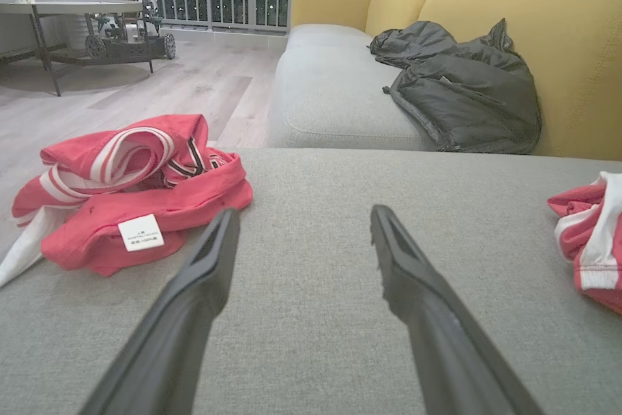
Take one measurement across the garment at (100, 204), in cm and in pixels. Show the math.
Actual span ≈ 20.6 cm
Edge pixels: (19, 225), (242, 168)
Span in pixels = √((242 - 19)² + (225 - 168)²) = 230 px
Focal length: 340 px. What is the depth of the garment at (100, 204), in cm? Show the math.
Depth = focal length × actual span / span in pixels = 340 × 20.6 / 230 = 30.5 cm
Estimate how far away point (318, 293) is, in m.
0.257
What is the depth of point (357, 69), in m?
1.030
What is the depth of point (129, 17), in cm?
255.0
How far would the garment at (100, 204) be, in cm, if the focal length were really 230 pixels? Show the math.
Depth = focal length × actual span / span in pixels = 230 × 20.6 / 230 = 20.6 cm
